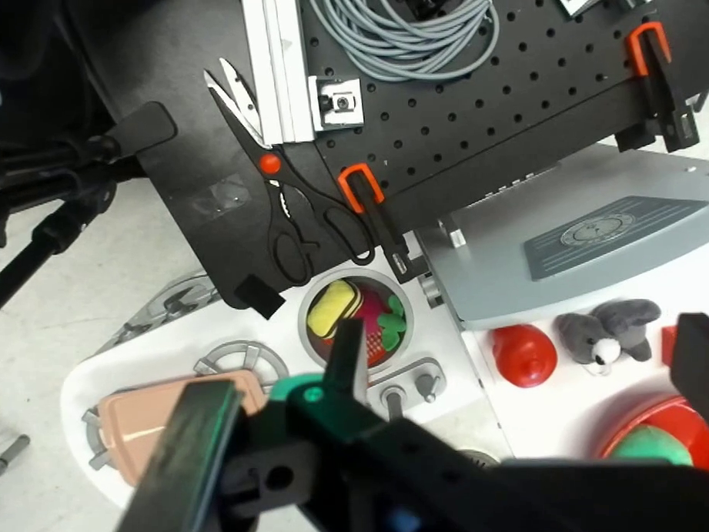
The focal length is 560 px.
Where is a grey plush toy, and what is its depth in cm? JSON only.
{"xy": [600, 333], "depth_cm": 38.5}
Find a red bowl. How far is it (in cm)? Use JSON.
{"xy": [672, 416], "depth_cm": 43.8}
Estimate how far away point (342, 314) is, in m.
0.790
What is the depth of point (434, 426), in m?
1.347
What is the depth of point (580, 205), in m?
0.511
